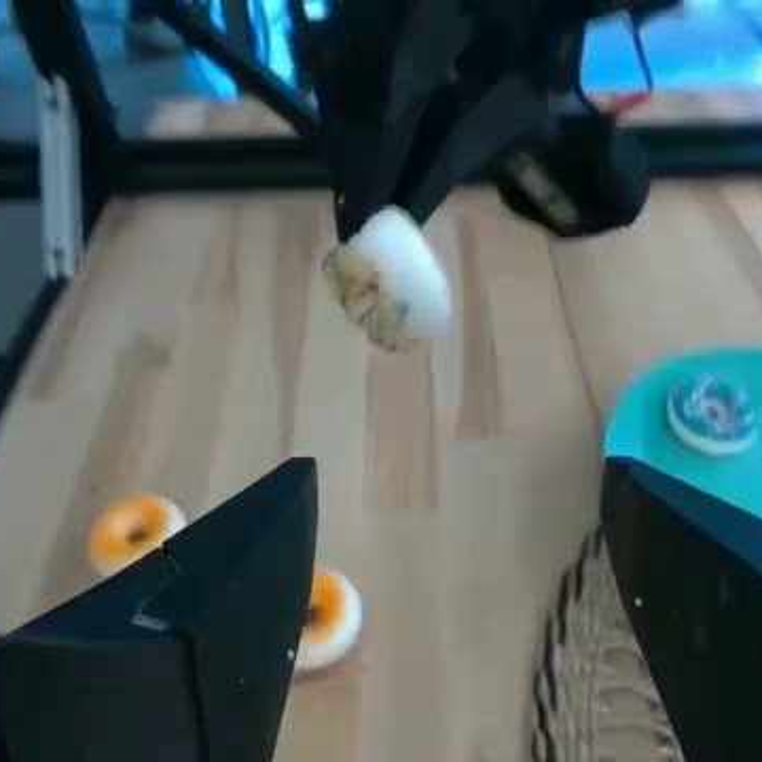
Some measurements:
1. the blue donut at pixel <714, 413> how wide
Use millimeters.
47 mm
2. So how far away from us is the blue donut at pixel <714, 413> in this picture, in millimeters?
388 mm
